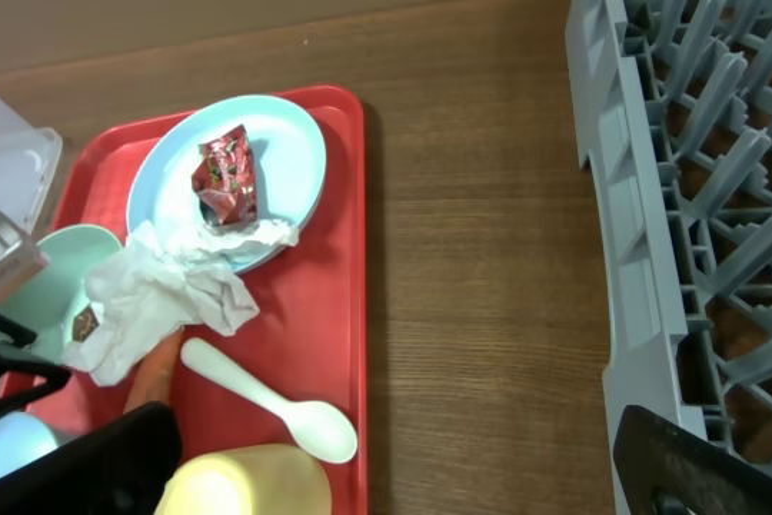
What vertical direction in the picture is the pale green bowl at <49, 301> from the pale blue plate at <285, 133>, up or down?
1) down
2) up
1
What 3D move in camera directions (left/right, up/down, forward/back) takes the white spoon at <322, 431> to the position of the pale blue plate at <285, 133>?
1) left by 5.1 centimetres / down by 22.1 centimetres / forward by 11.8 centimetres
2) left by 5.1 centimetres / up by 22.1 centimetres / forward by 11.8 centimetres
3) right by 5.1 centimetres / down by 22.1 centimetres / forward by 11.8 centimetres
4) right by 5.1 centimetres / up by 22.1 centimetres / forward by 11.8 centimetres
2
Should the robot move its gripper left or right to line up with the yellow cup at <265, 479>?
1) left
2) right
1
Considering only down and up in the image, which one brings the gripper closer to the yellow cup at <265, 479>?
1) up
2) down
2
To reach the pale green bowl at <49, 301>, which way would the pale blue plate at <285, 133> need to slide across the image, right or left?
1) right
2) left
2
